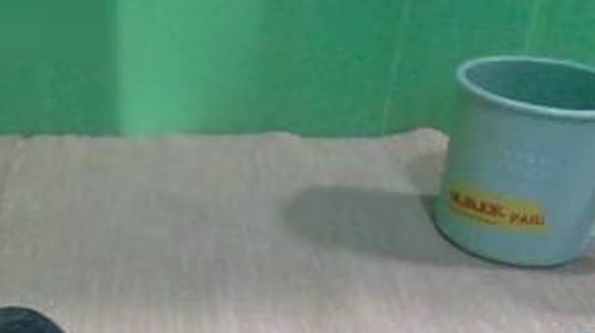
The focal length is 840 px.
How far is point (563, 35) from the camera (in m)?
0.51
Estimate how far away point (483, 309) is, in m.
0.36
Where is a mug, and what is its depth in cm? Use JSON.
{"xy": [544, 125], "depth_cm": 35.6}
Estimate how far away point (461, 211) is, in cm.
40.1
